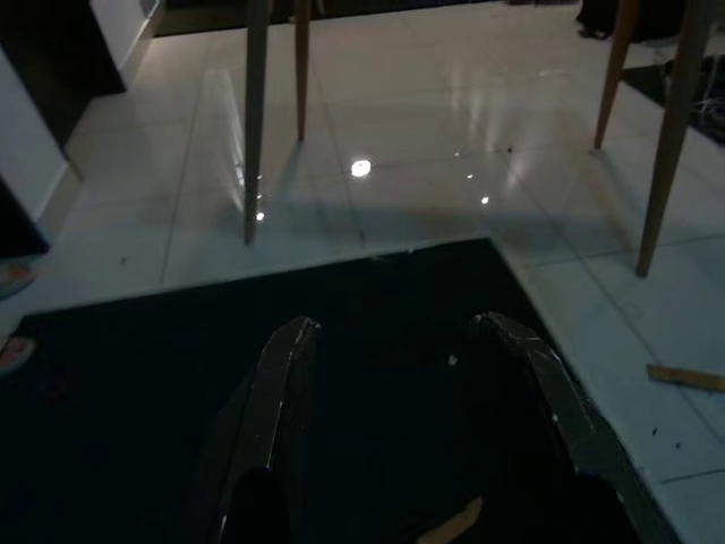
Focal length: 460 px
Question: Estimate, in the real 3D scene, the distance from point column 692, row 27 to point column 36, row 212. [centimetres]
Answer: ~161.1 cm

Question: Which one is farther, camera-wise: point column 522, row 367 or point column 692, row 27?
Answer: Point column 692, row 27

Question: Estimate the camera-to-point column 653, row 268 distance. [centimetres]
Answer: ~119.0 cm

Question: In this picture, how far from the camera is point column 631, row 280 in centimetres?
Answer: ~116.4 cm

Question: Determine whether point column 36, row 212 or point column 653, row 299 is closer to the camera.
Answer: Point column 653, row 299

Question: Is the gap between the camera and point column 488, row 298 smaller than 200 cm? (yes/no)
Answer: Yes

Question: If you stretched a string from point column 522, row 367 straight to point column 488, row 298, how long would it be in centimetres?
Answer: ~108.9 cm

